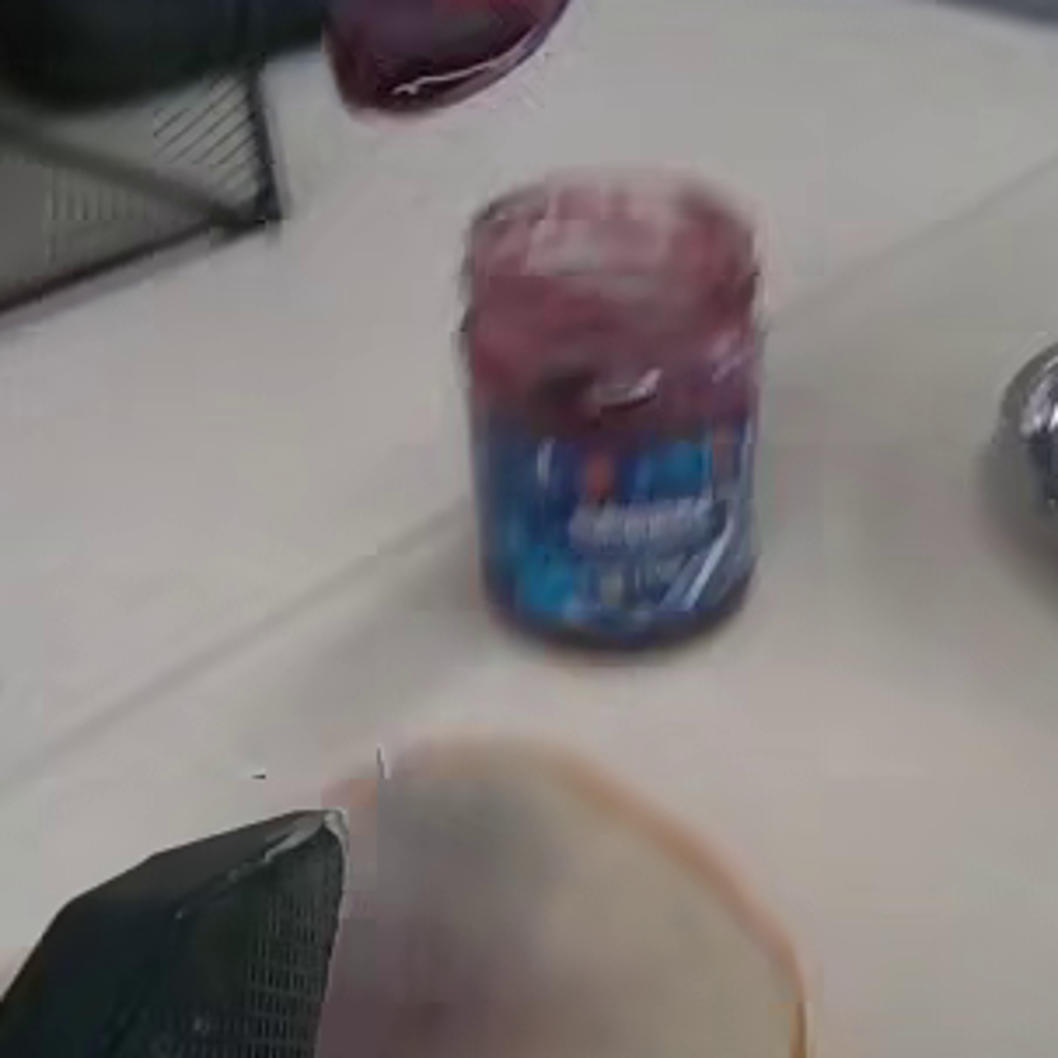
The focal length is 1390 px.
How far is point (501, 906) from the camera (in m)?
0.21
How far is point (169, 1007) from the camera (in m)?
0.07
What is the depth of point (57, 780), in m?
0.25
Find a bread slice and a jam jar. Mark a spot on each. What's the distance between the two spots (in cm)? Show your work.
Bread slice: at (560, 1052), depth ≈ 19.6 cm
Jam jar: at (609, 284), depth ≈ 24.3 cm
Difference across the image ≈ 12.4 cm
Depth difference = 24.3 − 19.6 = 4.7 cm
Total distance = √(difference across the image² + depth difference²) = √(12.4² + 4.7²) = 13.3 cm
